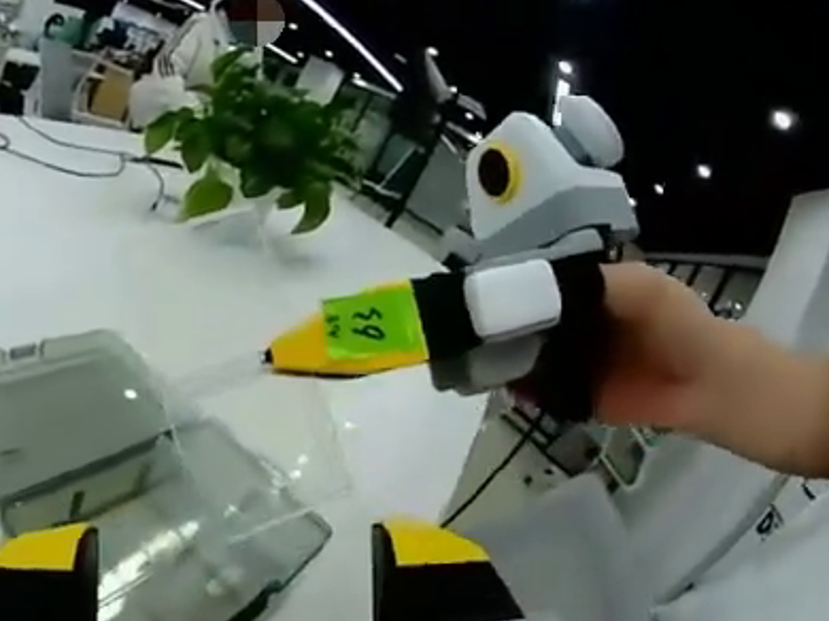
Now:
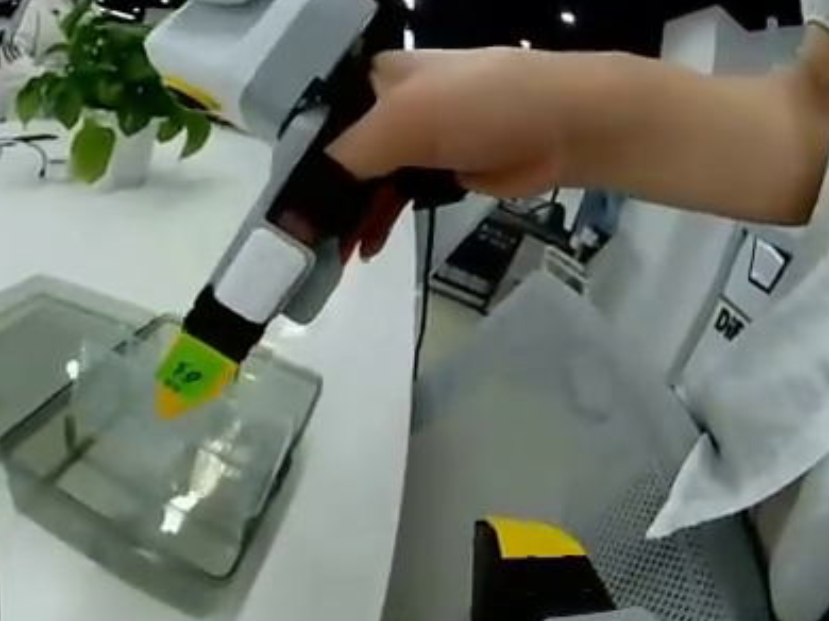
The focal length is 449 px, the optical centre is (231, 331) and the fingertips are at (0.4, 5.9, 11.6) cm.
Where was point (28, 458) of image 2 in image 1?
[27, 520]
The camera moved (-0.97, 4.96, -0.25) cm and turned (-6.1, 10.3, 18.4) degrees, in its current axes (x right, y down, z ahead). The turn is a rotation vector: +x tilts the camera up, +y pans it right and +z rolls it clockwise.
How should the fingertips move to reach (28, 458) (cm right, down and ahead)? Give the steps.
In image 1: (27, 520)
Lens distortion: too large to triangulate
Estimated depth ≈ 19.6 cm
Right of the camera ≈ -9.8 cm
Down from the camera ≈ 6.1 cm
From the fingertips = (right, down, depth) − fingertips = (-9.8, 6.1, 19.6) − (0.4, 5.9, 11.6) = (-10.2, 0.2, 8.0) cm
Between the fingers? no
